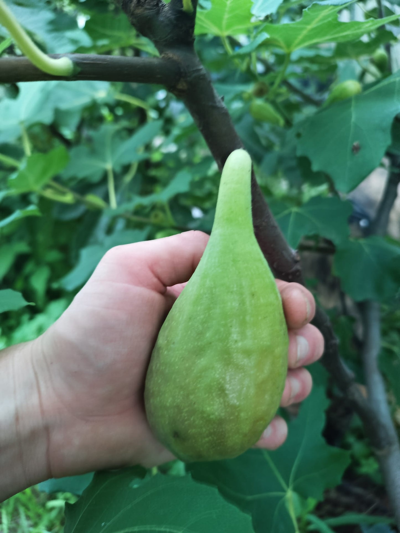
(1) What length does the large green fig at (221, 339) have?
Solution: 141 millimetres
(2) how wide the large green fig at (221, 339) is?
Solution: 58 millimetres
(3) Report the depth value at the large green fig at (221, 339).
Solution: 227 millimetres
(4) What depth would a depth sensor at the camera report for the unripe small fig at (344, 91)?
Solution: 339 millimetres
